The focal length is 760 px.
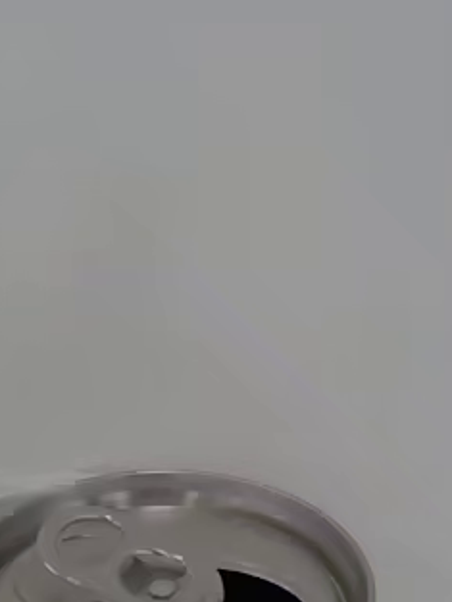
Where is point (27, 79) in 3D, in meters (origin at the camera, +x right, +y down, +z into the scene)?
(-0.073, -0.080, 0.283)

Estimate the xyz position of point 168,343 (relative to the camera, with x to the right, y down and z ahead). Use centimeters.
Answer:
(-2.6, 1.9, 33.4)

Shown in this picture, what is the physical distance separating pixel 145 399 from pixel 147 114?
127mm

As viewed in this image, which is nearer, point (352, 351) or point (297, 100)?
point (297, 100)

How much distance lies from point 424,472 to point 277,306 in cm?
12.8

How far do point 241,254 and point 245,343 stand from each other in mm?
42

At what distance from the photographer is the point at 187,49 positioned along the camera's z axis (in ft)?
0.94

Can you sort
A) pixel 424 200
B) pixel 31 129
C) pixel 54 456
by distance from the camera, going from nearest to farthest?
pixel 31 129
pixel 424 200
pixel 54 456

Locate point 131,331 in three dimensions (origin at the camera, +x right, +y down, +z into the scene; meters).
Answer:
(-0.041, 0.014, 0.330)

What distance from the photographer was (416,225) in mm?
325

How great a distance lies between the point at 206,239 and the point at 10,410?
120mm

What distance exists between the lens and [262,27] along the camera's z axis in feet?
0.94

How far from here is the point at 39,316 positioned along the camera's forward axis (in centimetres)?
32.1

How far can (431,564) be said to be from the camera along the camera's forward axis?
16.56 inches

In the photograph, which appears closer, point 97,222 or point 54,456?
point 97,222

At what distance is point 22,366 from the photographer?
330 mm

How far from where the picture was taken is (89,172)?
0.30 meters

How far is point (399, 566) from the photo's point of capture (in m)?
0.42

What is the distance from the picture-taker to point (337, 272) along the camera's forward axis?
33.0cm

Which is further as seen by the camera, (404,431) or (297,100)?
(404,431)

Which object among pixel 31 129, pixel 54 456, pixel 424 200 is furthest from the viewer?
pixel 54 456

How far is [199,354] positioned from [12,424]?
0.305 ft
